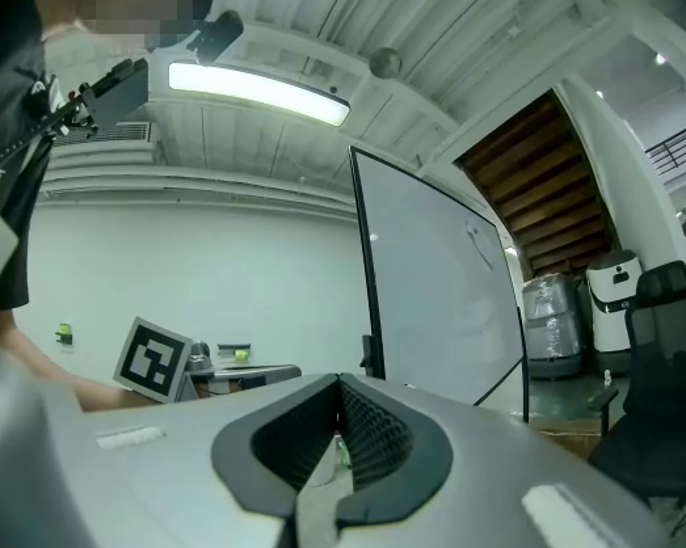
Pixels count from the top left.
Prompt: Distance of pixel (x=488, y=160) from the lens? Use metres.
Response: 1.70

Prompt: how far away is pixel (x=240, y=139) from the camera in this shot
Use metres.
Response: 1.54

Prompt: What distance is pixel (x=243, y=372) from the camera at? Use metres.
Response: 0.17

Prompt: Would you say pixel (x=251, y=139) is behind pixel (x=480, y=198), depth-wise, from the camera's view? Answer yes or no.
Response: no

